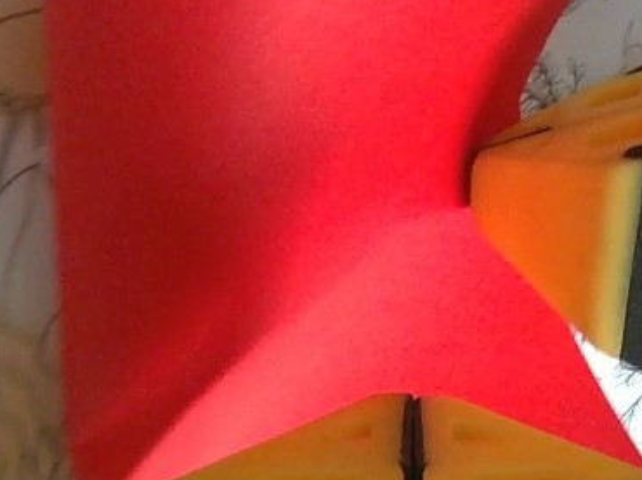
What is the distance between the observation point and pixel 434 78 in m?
0.115

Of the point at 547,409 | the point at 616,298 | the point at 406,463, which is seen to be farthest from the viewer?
the point at 547,409

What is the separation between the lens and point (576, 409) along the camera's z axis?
6.52 inches

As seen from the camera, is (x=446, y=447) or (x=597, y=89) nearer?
(x=446, y=447)

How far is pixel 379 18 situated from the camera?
0.104m

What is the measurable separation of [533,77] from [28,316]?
0.335 feet

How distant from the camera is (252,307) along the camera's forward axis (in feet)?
0.348

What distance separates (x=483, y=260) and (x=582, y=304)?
0.103 feet

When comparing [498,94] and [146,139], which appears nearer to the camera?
[146,139]

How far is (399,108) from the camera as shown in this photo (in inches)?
4.41

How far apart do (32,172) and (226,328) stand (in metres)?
0.036

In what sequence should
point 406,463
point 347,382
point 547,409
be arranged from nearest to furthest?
point 406,463
point 347,382
point 547,409

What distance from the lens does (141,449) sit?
103 mm

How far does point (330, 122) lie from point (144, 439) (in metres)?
0.053

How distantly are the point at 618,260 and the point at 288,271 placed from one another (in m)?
0.051

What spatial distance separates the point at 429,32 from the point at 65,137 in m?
0.060

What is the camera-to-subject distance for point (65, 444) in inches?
3.80

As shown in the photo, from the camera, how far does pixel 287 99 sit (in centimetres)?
9.8

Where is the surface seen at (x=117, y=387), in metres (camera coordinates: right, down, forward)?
(-0.027, 0.020, 0.098)

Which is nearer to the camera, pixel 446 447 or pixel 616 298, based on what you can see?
pixel 446 447

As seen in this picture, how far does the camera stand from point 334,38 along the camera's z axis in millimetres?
100

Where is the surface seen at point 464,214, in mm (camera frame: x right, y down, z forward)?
(28, -5, 130)

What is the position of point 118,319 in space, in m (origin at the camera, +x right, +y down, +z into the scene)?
(-0.027, 0.010, 0.094)
